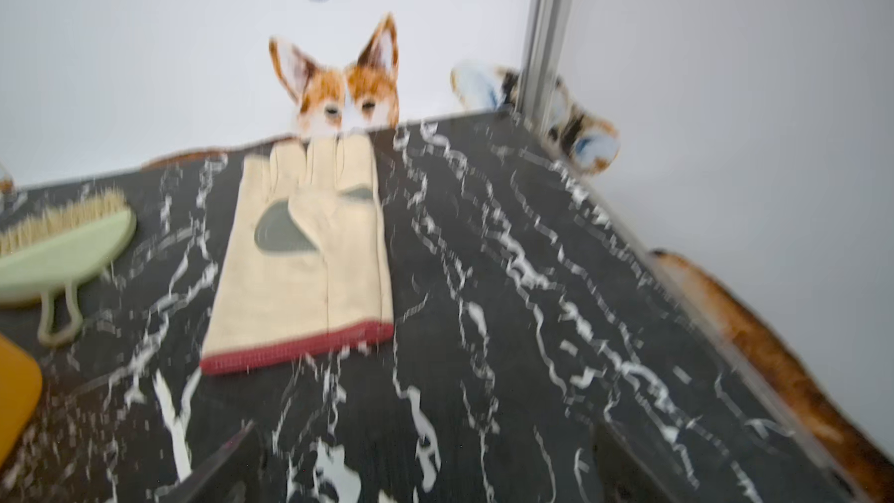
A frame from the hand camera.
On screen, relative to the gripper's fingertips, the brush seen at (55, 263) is higher.
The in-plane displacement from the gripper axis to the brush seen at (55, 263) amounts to 0.32 meters to the left and 0.05 meters down.
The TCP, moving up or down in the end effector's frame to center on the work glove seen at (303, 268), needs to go 0.05 meters down.
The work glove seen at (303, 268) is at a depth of 0.27 meters.
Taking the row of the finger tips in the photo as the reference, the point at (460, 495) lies below it.
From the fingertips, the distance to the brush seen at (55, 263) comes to 0.38 meters.
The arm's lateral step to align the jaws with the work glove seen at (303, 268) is 0.11 meters to the left.
